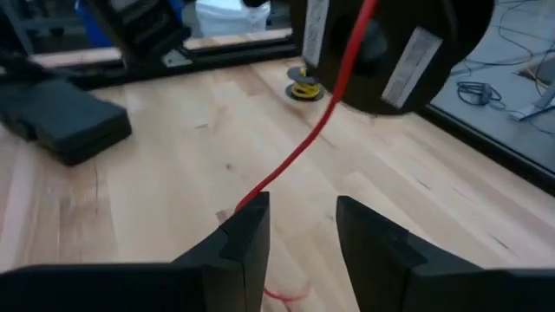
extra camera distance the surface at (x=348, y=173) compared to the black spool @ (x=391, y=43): 0.219 metres
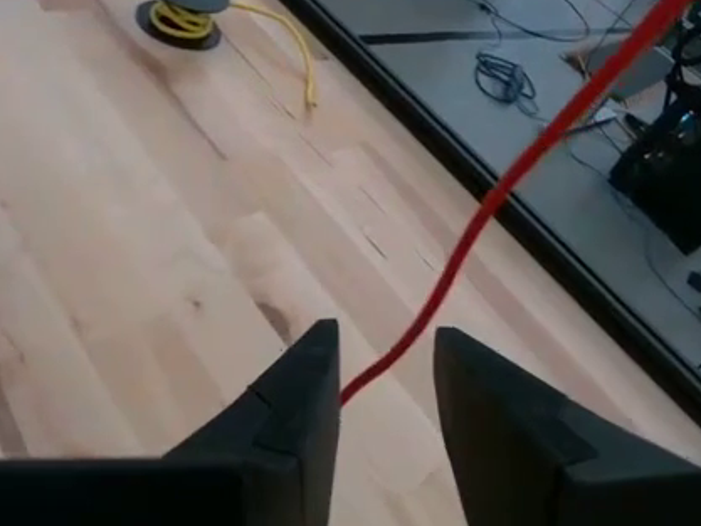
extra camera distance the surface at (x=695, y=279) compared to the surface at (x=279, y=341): 1.801 metres
